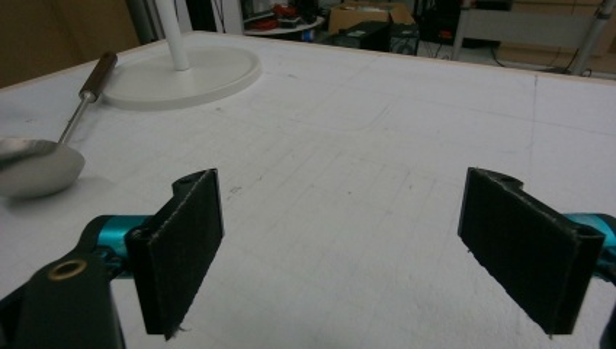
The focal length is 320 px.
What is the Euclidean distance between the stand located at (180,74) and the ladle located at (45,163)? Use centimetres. Somewhere around 22.3 cm.
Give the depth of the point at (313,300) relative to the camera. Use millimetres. Maybe 161 mm.
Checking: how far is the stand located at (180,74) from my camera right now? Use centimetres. The camera is 40.4 cm from the stand located at (180,74).
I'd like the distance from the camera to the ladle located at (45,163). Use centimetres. Maybe 21.6 cm.
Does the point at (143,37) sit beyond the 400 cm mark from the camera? no
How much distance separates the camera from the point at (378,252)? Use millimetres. Close to 183 mm.
